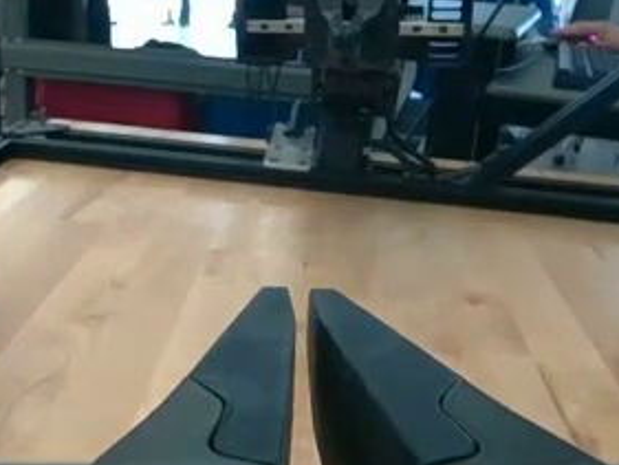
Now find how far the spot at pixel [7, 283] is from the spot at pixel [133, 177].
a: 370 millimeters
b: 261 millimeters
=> b
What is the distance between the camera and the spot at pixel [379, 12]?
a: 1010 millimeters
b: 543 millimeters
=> b
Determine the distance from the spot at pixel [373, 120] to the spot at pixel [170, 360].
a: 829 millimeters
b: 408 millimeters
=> b
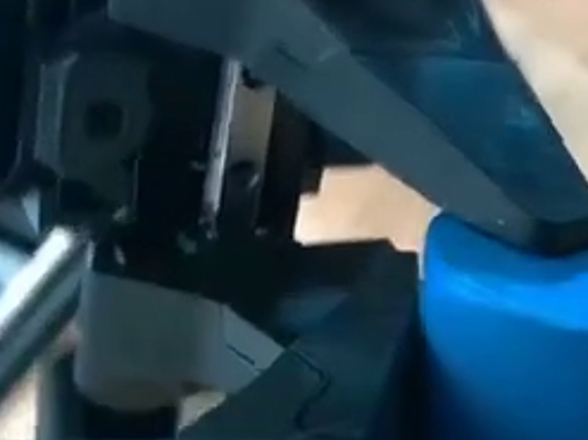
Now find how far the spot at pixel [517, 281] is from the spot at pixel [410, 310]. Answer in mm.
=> 13 millimeters
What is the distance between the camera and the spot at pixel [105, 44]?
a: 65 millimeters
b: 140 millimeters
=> b
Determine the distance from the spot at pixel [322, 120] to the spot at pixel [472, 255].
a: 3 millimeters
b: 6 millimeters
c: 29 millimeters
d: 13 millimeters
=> c
